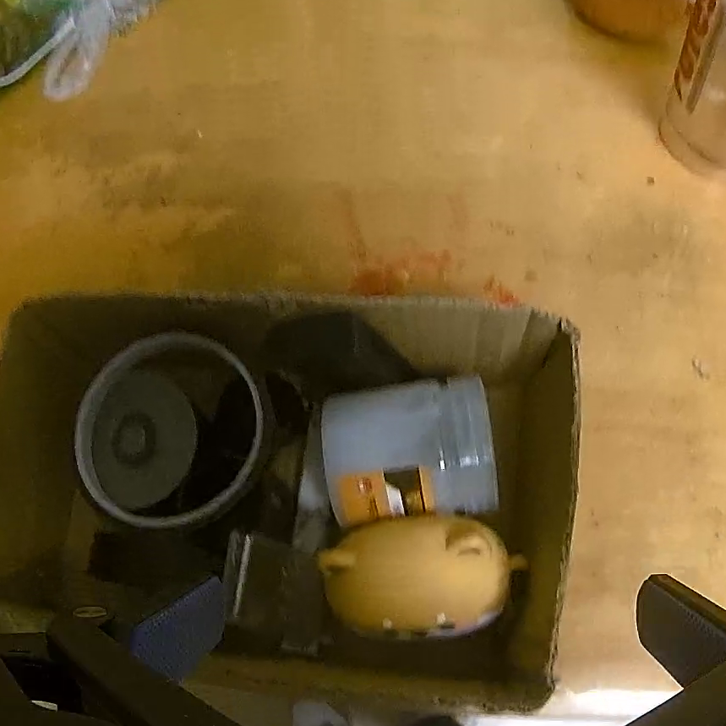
- Jaw opening for the white jar seen at (401, 447) (metres)?
- ~0.061 meters
- depth from camera for the white jar seen at (401, 447)
(Unit: metres)
- ~0.228 meters
- Can you measure the cardboard box seen at (25, 504) to the white jar seen at (401, 447) (metres)?
- ~0.173 meters
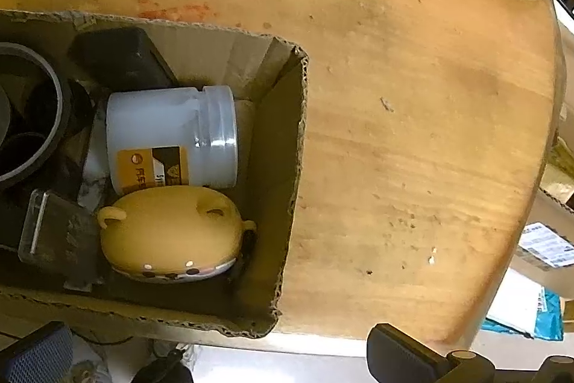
- Jaw opening for the white plastic jar seen at (175, 135) (metres)?
- ~0.061 meters
- depth from camera for the white plastic jar seen at (175, 135)
(Unit: metres)
- ~0.209 meters
